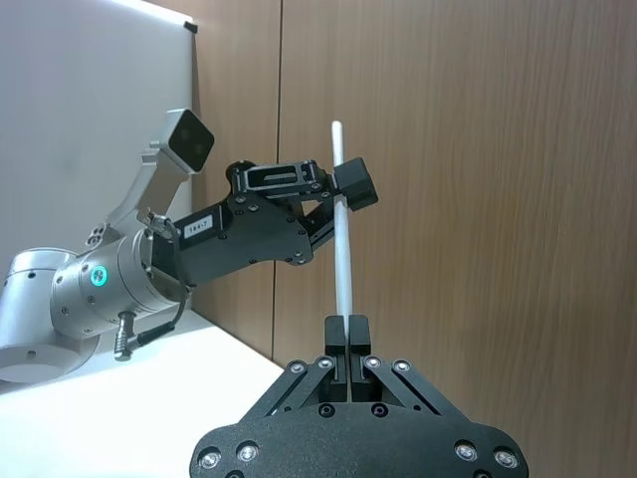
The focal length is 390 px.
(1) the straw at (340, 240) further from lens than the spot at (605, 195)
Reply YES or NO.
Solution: NO
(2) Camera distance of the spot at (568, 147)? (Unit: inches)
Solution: Close to 13.1 in.
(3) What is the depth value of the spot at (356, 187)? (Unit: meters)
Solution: I'd estimate 0.226 m.
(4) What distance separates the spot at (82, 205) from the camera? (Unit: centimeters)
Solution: I'd estimate 74.9 cm.
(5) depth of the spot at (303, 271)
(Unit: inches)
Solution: It's roughly 24.3 in from the lens.
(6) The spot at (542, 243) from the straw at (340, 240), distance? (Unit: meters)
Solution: Estimated: 0.247 m.
